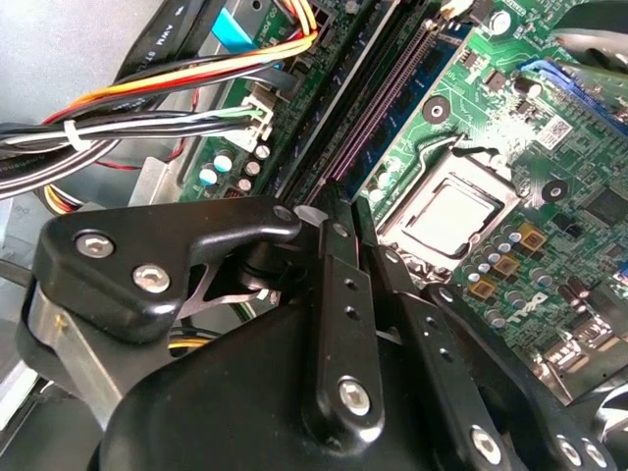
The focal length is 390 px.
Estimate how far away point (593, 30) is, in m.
0.109
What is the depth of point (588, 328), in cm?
23.0
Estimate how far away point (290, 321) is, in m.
0.087
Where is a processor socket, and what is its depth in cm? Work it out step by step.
Position in the image: (452, 208)
Opposite edges: (409, 252), (491, 169)
Apparent size = √((491 − 409)² + (252 − 169)²) = 117 px
True size ≈ 5.5 cm
Depth = focal length × true size / apparent size = 390 × 5.5 / 117 = 18.3 cm
